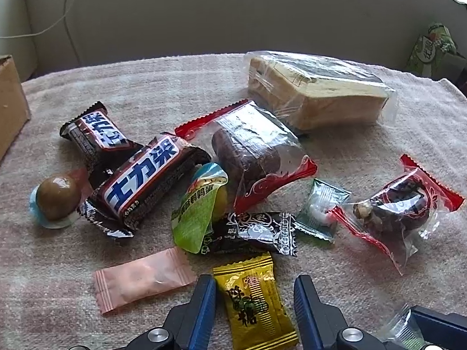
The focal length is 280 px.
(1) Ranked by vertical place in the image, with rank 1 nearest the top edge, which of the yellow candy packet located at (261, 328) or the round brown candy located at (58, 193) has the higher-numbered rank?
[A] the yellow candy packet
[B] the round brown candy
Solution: [A] the yellow candy packet
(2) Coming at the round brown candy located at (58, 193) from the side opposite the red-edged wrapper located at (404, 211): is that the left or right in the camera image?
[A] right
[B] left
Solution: [B] left
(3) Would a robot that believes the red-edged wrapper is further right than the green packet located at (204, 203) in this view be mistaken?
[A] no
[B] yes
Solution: [A] no
